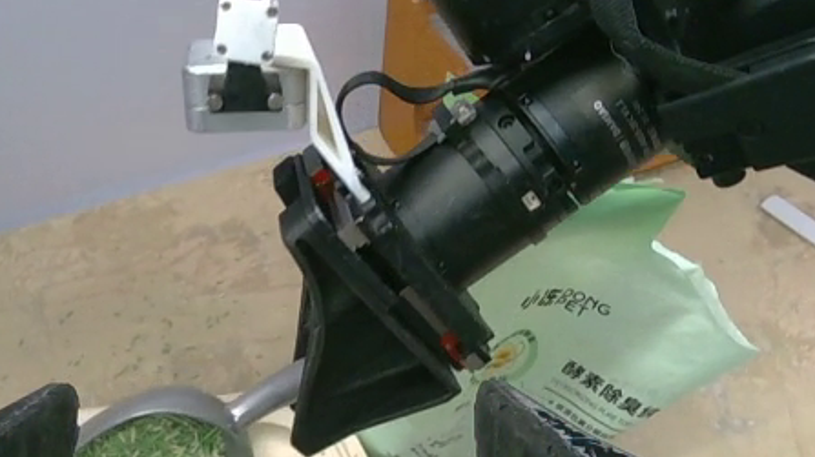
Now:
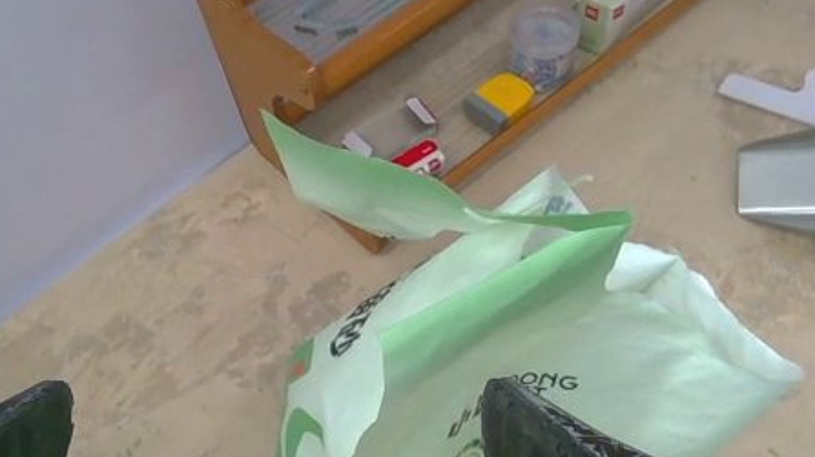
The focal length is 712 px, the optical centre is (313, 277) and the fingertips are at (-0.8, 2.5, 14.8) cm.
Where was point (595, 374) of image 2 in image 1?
[623, 308]
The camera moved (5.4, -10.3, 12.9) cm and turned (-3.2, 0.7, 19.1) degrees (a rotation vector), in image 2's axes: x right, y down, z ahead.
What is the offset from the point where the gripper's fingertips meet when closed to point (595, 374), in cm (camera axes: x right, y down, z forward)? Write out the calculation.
In image 1: (623, 308)
Lens distortion: small
Corrected for the turn = (623, 308) rotated by (3.2, -0.7, -19.1) degrees = (600, 167)
Disparity in y = 167 - 374 = -207 px
Pixels from centre = 167 - 277 = -110 px
Depth = (focal length * move down - pixels from centre * move ahead) / disparity = (712 * (-10.3) - (-110) * 12.9) / (-207) = (-7333.6 - (-1419)) / (-207) = -5914.6 / (-207) = 28.6 cm
Right of the camera = (x - centre x) * depth / focal length = (595 - 313) * 28.6 / 712 = 11.3 cm
Down from the camera = (y - centre y) * depth / focal length = (374 - 277) * 28.6 / 712 = 3.9 cm
From the fingertips = (right, down, depth) - fingertips = (11.3, 3.9, 28.6) - (-0.8, 2.5, 14.8) = (12.1, 1.4, 13.8) cm
If I closed now, would that point be between the fingertips? no
